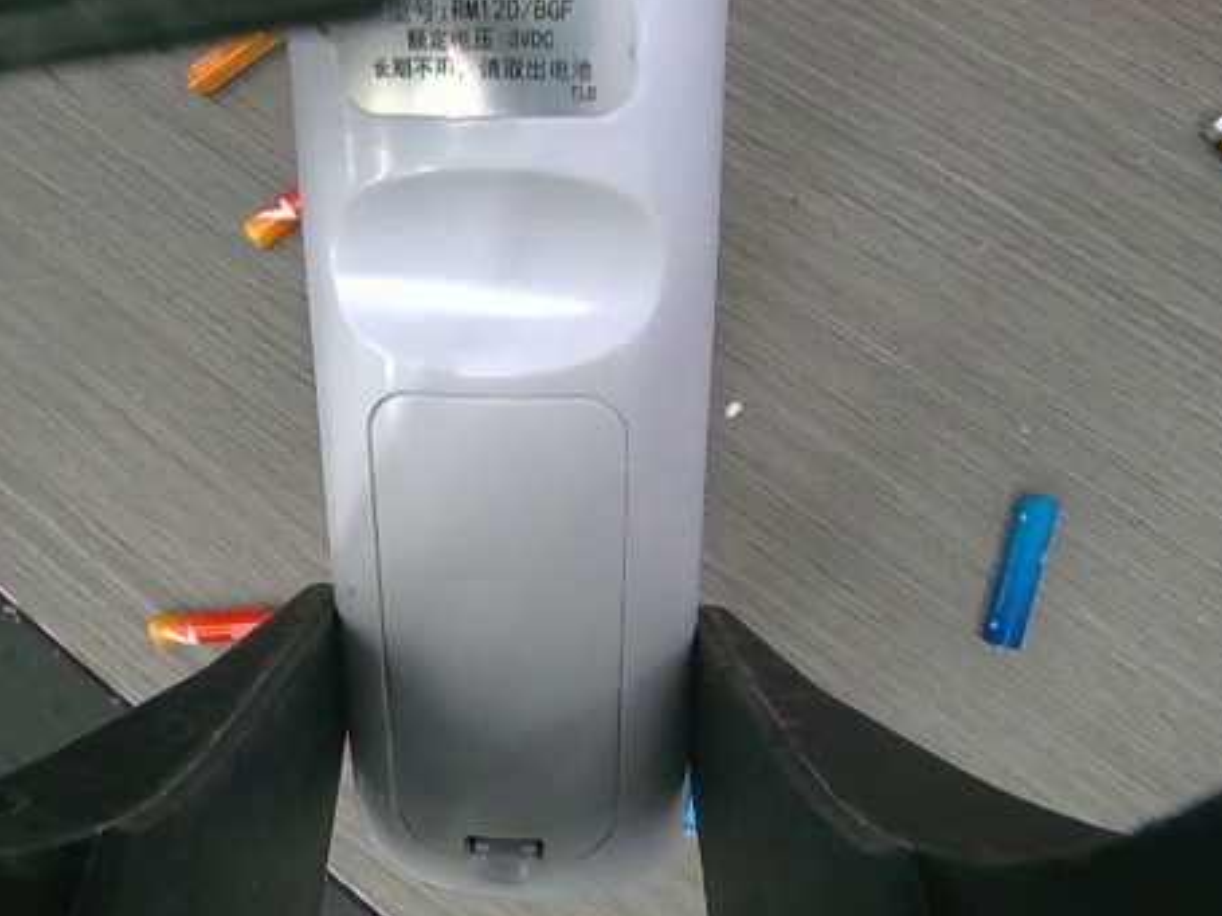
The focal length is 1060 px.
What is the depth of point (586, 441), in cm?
11.0
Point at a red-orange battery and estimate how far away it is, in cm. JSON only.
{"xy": [213, 627], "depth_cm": 32.9}
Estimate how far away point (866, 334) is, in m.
0.30
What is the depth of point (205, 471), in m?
0.34
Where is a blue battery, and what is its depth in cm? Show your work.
Position in the image: (1035, 514)
Edge pixels: (999, 647), (1041, 497)
Span in pixels = √((1041 − 999)² + (647 − 497)²) = 156 px
True span ≈ 4.3 cm
Depth = focal length × true span / span in pixels = 1060 × 4.3 / 156 = 29.2 cm
